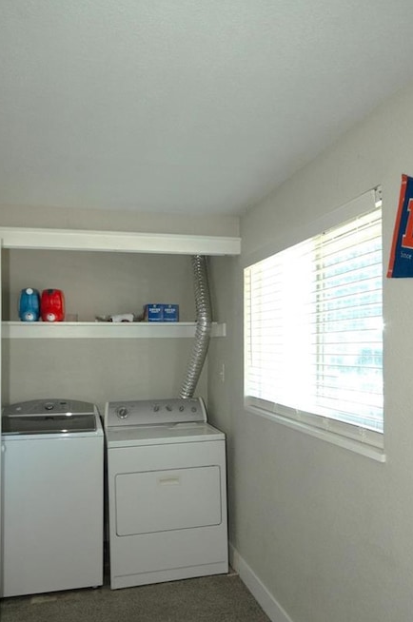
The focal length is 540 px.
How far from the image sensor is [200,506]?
3.45 meters

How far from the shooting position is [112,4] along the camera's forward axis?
1.34 m

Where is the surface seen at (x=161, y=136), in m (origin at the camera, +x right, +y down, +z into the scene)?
(-0.18, -0.69, 2.20)

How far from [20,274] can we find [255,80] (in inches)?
105

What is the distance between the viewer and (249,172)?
8.67 ft

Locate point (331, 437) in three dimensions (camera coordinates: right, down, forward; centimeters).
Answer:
(52, 52, 219)

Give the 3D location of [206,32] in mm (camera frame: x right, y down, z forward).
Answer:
(3, -729, 1464)

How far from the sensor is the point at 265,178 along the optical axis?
8.97 ft

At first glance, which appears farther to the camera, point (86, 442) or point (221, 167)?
point (86, 442)

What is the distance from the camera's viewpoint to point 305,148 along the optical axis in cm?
232

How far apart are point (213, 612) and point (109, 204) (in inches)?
94.4

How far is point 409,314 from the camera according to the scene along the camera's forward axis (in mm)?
1699

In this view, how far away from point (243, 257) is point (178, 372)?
118cm

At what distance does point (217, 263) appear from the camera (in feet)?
13.2

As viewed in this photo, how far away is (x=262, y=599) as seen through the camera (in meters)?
2.99

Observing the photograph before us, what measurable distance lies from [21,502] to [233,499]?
133cm

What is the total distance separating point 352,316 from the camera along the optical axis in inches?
84.5

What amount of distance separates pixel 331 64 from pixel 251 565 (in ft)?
9.08

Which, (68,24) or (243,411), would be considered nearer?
(68,24)

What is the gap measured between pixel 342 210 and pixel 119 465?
2.11 m

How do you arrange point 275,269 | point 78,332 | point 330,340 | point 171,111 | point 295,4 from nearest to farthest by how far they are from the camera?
point 295,4 → point 171,111 → point 330,340 → point 275,269 → point 78,332

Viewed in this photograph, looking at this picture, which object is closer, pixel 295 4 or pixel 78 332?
pixel 295 4

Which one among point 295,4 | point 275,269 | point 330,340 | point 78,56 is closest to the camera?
point 295,4
